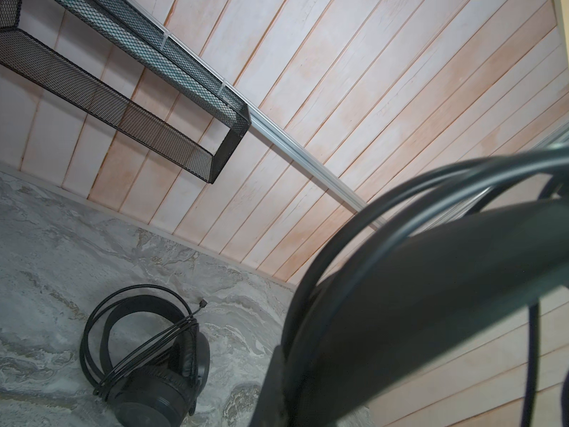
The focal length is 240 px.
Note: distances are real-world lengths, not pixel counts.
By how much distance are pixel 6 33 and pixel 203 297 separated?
1.718 feet

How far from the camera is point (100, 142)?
52.0cm

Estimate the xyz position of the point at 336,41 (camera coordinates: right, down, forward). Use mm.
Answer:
(108, -328, 495)

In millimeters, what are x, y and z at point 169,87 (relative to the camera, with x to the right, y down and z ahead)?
(-228, -235, 490)

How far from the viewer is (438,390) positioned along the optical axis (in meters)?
0.666

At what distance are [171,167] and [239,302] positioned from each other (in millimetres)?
366

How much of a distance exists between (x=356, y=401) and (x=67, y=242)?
60.0cm

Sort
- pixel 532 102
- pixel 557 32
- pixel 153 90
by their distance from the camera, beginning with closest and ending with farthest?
pixel 153 90, pixel 557 32, pixel 532 102

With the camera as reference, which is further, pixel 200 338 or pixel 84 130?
pixel 84 130

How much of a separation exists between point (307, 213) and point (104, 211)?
518 millimetres

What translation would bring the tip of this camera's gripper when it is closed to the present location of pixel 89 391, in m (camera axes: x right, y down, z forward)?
(-0.289, 0.193, 0.262)

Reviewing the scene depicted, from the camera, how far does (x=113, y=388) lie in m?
0.330

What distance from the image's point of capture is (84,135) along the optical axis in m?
0.508

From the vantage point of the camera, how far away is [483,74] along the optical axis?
57.7 cm

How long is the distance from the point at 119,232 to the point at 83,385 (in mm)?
291

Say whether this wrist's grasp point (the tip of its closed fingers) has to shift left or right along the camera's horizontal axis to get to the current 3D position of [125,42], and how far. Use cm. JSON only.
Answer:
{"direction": "left", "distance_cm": 21.6}

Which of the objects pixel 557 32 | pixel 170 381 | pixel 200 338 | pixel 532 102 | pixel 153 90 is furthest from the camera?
pixel 532 102

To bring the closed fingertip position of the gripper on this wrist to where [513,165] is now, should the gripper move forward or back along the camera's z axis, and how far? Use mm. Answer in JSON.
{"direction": "back", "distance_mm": 31}

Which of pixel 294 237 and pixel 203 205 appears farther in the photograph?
pixel 294 237

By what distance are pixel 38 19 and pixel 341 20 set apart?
515 millimetres

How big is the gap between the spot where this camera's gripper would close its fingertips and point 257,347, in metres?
0.572

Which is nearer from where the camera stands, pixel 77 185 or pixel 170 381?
pixel 170 381

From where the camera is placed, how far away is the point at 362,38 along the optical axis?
0.500 meters

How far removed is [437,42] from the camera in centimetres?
52.6

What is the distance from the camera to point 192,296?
1.866 feet

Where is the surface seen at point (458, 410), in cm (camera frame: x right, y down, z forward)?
(47.2, 49.5, 61.8)

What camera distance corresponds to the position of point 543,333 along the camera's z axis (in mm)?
562
